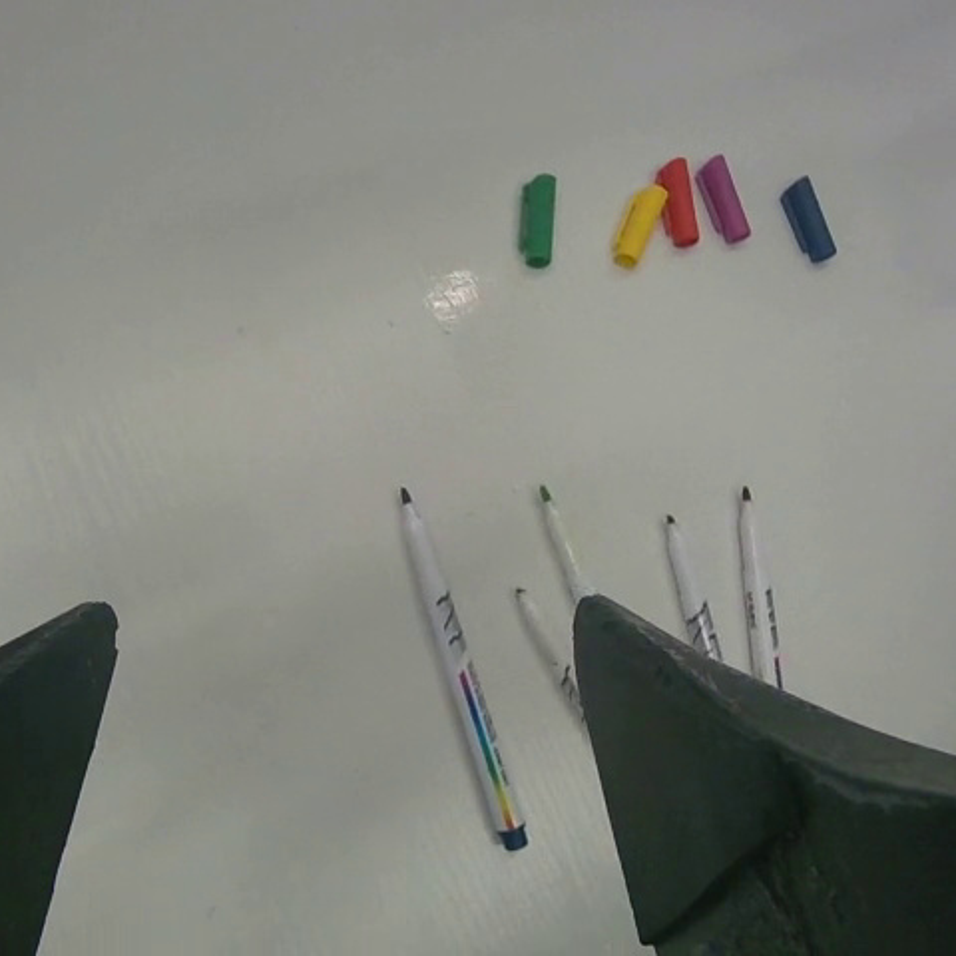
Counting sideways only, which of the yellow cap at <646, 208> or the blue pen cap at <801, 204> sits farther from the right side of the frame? the yellow cap
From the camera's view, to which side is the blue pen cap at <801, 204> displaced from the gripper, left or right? right
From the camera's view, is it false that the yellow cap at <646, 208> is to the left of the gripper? yes
